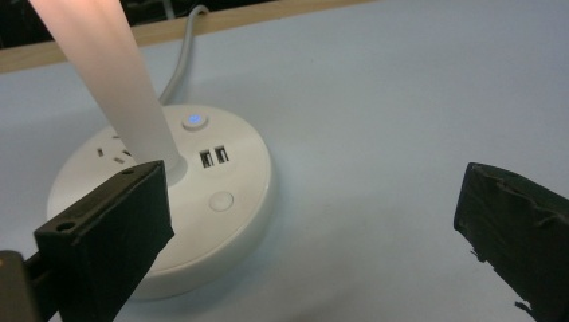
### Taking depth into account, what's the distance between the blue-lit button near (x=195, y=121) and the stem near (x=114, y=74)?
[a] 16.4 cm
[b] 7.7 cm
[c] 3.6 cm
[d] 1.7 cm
b

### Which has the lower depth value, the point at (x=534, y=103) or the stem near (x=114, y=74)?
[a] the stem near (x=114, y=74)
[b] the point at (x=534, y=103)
a

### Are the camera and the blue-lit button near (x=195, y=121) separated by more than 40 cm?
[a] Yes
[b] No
b

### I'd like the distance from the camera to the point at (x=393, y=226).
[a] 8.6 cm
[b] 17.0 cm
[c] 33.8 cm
b

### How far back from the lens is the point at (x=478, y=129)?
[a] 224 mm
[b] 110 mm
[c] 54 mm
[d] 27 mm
a

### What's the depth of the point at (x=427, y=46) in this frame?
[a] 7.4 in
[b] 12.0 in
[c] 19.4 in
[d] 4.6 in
b

